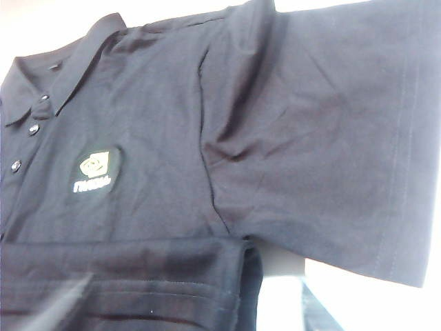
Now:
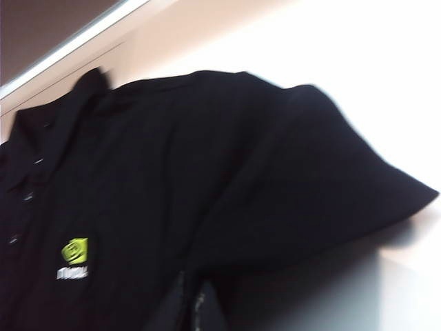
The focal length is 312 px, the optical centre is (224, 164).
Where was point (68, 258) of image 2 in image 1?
[87, 171]
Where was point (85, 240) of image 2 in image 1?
[106, 153]
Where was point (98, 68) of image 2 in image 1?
[114, 16]
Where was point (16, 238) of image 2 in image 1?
[18, 164]
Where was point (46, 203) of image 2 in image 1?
[58, 129]
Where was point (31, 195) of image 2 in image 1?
[36, 126]
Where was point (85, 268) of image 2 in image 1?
[106, 179]
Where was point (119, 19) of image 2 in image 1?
out of view
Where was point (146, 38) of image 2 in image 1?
out of view
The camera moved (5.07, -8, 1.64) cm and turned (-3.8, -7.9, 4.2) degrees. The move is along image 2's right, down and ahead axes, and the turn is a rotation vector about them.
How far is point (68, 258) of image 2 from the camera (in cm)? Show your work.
In image 1: (87, 171)
Lens distortion: small
With the camera's turn undone = (87, 171) rotated by (3.8, 7.9, -4.2) degrees = (136, 158)
Parallax in y = 158 - 258 = -100 px
Pixels from centre = 158 - 164 = -6 px
Depth = (focal length · move down - pixels from centre · move ahead) / parallax = (312 · (-8) - (-6) · 1.64) / (-100) = (-2496 - (-9.84)) / (-100) = -2486.16 / (-100) = 24.9 cm
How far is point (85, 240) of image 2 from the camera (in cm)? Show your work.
In image 1: (106, 153)
Lens distortion: small
With the camera's turn undone = (106, 153) rotated by (3.8, 7.9, -4.2) degrees = (151, 140)
Parallax in y = 140 - 240 = -100 px
Pixels from centre = 140 - 164 = -24 px
Depth = (focal length · move down - pixels from centre · move ahead) / parallax = (312 · (-8) - (-24) · 1.64) / (-100) = (-2496 - (-39.36)) / (-100) = -2456.64 / (-100) = 24.6 cm
